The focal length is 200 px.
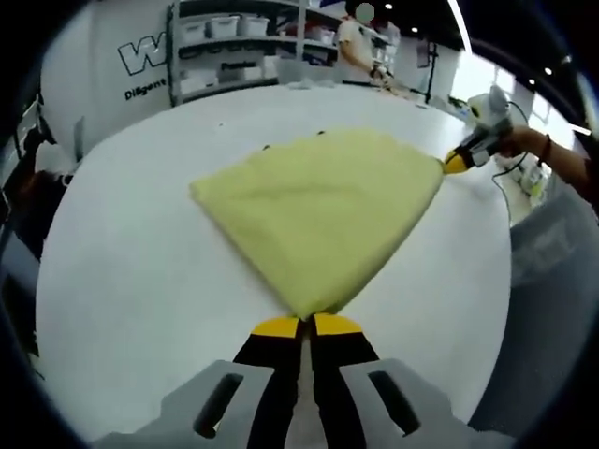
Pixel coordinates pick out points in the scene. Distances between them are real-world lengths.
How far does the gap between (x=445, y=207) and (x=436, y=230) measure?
0.201ft

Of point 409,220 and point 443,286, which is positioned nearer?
point 443,286

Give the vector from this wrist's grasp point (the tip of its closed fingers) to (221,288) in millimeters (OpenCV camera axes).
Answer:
(-58, -3, 8)

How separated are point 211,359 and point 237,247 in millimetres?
93

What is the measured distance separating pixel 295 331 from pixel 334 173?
0.590 ft

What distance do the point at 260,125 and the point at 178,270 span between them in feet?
1.126

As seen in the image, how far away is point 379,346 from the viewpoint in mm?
108

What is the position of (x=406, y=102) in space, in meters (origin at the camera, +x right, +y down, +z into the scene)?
(0.692, -0.818, 1.021)

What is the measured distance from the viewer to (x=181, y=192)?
0.686 ft

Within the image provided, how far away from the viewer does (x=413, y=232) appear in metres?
0.182

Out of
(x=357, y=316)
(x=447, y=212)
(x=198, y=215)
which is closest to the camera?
(x=357, y=316)

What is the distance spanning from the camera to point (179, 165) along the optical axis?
0.847 ft

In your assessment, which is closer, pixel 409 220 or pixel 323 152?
pixel 409 220

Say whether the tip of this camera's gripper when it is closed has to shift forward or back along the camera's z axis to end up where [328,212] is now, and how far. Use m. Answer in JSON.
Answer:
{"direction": "forward", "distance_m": 0.052}

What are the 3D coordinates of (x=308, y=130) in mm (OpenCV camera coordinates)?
(9, -184, 361)

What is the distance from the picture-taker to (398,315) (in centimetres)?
12.3

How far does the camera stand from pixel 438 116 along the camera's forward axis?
873 mm

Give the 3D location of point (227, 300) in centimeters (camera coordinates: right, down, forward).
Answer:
(-5.4, 5.4, 12.7)

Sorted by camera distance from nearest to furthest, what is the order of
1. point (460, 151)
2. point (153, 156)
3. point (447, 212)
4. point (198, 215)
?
1. point (198, 215)
2. point (447, 212)
3. point (460, 151)
4. point (153, 156)

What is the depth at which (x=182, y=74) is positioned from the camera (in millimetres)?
1329

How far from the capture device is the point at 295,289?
125mm

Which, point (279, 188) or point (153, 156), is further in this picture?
point (153, 156)

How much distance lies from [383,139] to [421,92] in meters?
1.944

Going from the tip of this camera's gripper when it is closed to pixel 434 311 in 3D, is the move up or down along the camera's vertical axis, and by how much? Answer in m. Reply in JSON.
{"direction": "down", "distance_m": 0.019}

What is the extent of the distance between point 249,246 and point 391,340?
0.128 m

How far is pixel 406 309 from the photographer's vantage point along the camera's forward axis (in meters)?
0.126

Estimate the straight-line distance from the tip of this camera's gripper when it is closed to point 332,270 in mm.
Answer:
31
